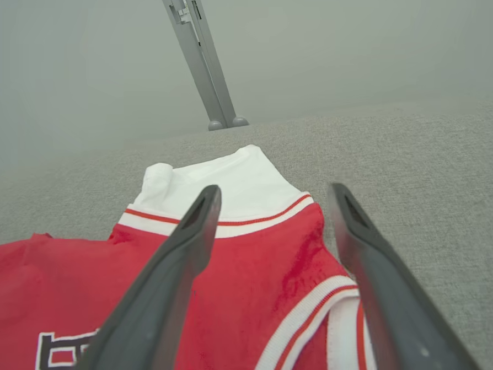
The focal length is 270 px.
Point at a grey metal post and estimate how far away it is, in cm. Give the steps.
Position in the image: (198, 55)
Edge pixels: (183, 55), (214, 44)
Size in pixels = sqrt((214 - 183)**2 + (55 - 44)**2) = 33 px
Actual size ~ 7.5 cm
Distance = focal length * actual size / size in pixels = 270 * 7.5 / 33 = 61.4 cm
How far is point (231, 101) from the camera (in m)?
0.663
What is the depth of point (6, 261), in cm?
22.3
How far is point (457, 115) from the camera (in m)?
0.279
